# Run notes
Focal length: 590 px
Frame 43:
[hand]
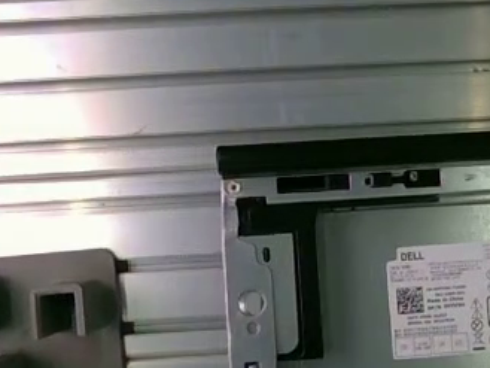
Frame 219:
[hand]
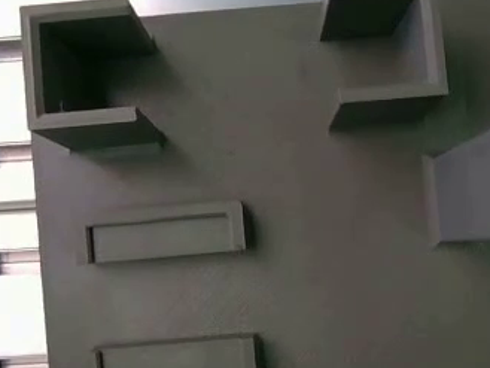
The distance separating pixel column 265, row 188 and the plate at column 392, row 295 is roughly 0.060 meters.
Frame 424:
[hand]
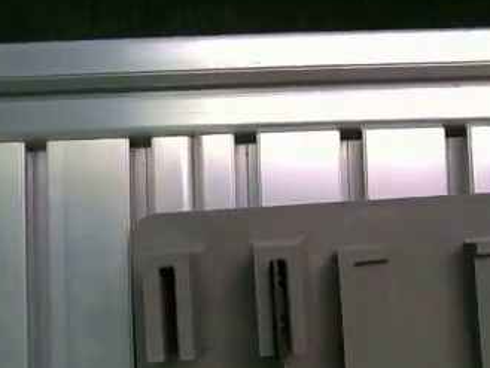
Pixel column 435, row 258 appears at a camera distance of 0.209 meters.
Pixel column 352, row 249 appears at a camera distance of 0.202 meters.
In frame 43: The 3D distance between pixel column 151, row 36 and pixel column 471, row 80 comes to 0.213 meters.
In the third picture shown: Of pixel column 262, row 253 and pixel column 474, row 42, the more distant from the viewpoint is pixel column 474, row 42.
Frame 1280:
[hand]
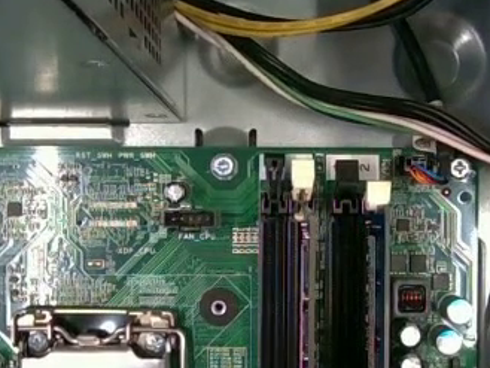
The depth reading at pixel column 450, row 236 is 0.180 meters.
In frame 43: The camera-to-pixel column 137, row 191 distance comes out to 0.386 meters.
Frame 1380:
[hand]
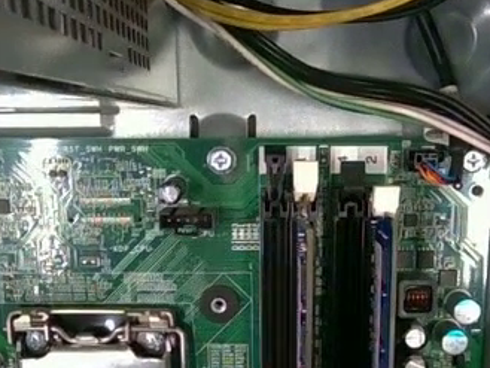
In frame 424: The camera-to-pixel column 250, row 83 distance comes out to 0.228 meters.
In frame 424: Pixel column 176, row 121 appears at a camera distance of 0.225 meters.
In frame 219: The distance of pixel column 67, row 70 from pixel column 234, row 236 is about 0.078 meters.
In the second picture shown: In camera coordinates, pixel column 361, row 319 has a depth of 0.208 meters.
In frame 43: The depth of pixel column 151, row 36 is 0.396 meters.
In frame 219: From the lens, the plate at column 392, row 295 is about 0.208 meters away.
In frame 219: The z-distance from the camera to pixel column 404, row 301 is 0.208 meters.
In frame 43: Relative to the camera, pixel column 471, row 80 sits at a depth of 0.388 meters.
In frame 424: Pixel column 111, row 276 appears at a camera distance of 0.219 meters.
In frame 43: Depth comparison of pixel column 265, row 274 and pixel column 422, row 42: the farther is pixel column 422, row 42.
